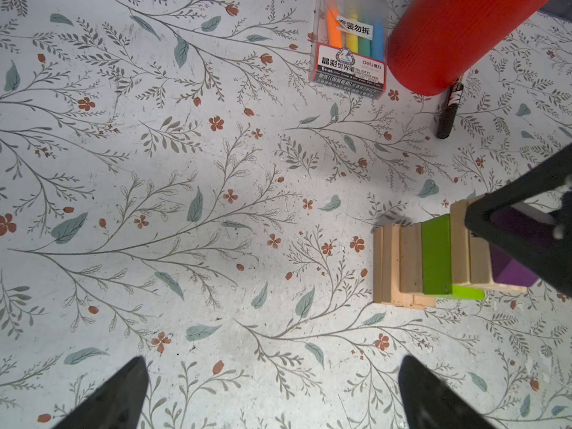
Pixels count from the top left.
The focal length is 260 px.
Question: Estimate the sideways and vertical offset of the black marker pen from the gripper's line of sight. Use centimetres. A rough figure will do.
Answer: right 24 cm and up 7 cm

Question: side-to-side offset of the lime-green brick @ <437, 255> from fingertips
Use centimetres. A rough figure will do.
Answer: right 14 cm

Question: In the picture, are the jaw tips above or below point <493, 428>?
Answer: above

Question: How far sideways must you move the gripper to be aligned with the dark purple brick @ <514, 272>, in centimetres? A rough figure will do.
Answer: right 16 cm

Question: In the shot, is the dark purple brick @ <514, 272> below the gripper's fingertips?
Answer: no

